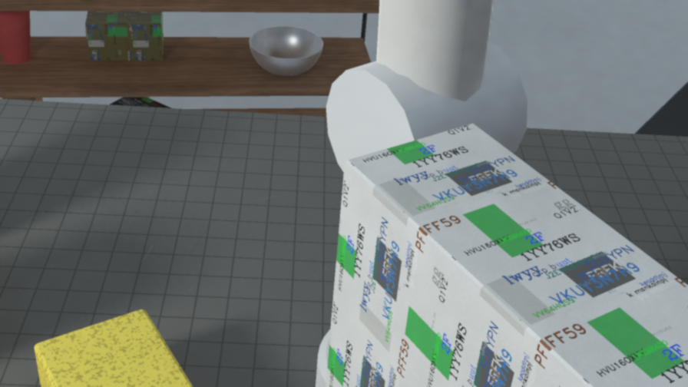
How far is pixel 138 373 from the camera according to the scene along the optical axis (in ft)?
1.603

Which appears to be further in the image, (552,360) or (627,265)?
(627,265)

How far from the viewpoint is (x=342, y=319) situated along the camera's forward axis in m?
0.379

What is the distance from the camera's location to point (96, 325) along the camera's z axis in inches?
20.28

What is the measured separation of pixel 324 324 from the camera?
58.1cm

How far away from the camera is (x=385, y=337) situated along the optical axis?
0.352m

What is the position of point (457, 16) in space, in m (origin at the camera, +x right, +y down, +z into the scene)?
(0.045, -0.071, 0.377)

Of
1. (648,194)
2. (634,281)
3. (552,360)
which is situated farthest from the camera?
(648,194)

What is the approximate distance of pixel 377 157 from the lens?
345 millimetres

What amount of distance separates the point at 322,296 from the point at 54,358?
177mm

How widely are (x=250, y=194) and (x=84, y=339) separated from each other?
0.209 metres

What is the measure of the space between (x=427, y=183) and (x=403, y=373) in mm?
72

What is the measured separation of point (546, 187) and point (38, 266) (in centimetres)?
38.4

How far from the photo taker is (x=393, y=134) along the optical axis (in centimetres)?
39.4

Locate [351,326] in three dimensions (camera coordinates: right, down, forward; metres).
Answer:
(0.003, 0.053, 0.375)

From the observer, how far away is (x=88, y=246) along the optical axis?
0.626m

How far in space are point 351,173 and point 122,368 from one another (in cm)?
21.4

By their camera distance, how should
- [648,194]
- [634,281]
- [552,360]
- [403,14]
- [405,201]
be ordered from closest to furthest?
[552,360] < [634,281] < [405,201] < [403,14] < [648,194]

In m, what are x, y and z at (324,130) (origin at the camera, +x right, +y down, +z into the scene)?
(-0.016, -0.051, 0.766)

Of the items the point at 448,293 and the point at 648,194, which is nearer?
the point at 448,293

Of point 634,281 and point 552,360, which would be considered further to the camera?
point 634,281

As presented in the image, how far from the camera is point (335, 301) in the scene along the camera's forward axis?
38.1 cm

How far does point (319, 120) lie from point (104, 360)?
0.338 m
